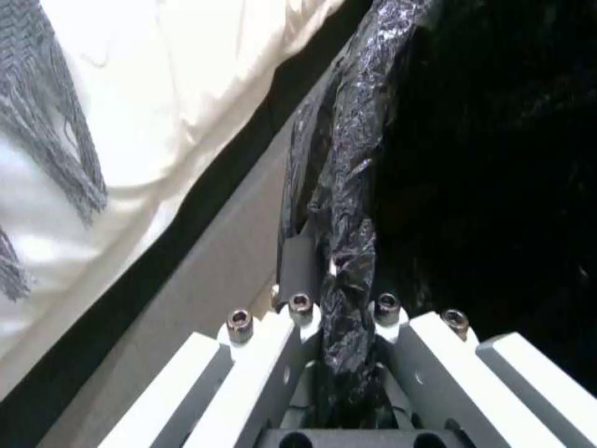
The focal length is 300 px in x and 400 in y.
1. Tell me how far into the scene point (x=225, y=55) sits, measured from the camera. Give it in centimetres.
40.1
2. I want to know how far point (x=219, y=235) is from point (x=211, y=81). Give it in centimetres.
19.0
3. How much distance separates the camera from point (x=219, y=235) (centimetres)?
50.2
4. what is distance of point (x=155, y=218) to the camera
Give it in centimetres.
34.9
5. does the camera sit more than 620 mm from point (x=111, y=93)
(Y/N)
N
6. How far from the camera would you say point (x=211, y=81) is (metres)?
0.386
